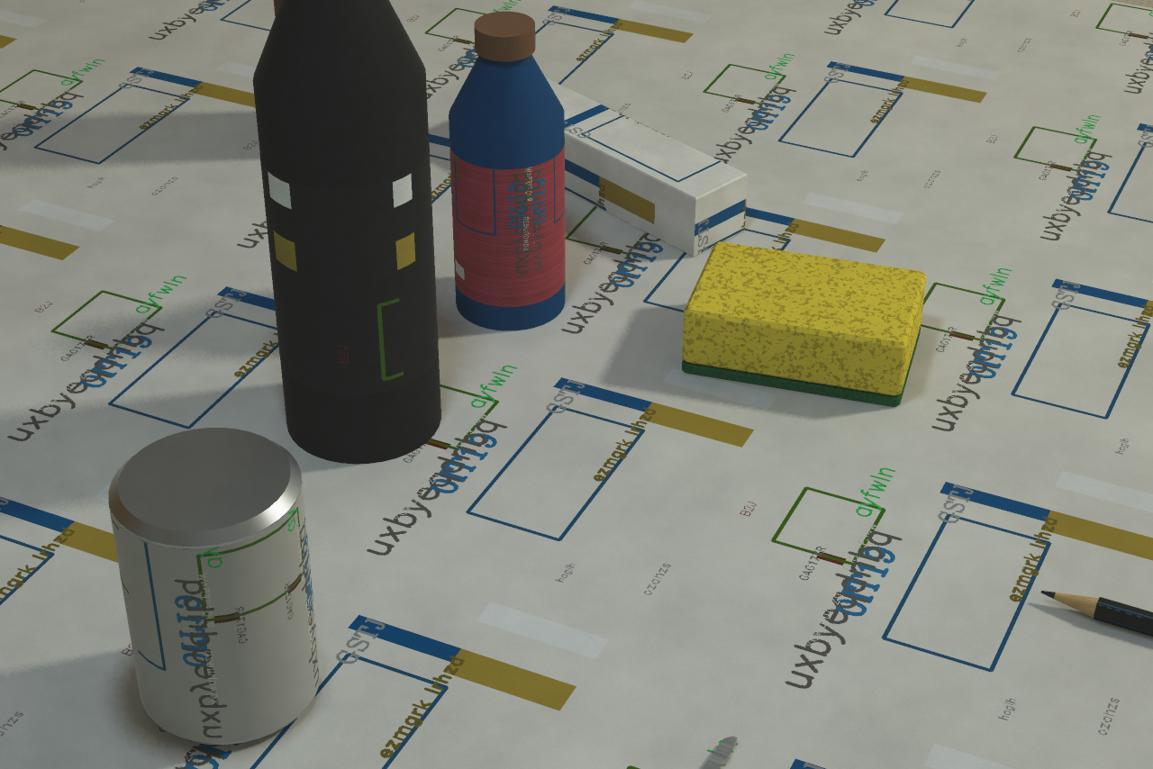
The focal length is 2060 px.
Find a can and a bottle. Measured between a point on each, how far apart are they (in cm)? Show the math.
Can: at (217, 583), depth ~ 77.6 cm
Bottle: at (507, 182), depth ~ 102.8 cm
Offset across the image ~ 20.3 cm
Depth offset = 102.8 - 77.6 = 25.2 cm
Straight-line distance = sqrt(offset across the image**2 + depth offset**2) = sqrt(20.3**2 + 25.2**2) = 32.4 cm
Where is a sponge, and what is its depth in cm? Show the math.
Location: (803, 323)
Opposite edges: (687, 303), (917, 340)
Size in pixels = sqrt((917 - 687)**2 + (340 - 303)**2) = 233 px
Actual size ~ 11.5 cm
Distance = focal length * actual size / size in pixels = 2060 * 11.5 / 233 = 101.7 cm
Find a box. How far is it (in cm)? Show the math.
Location: (649, 176)
Opposite edges: (616, 215), (656, 130)
Size in pixels = sqrt((656 - 616)**2 + (215 - 130)**2) = 94 px
Actual size ~ 5.4 cm
Distance = focal length * actual size / size in pixels = 2060 * 5.4 / 94 = 118.3 cm
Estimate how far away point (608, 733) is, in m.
0.834
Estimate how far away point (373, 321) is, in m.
0.939
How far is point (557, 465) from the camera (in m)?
0.983
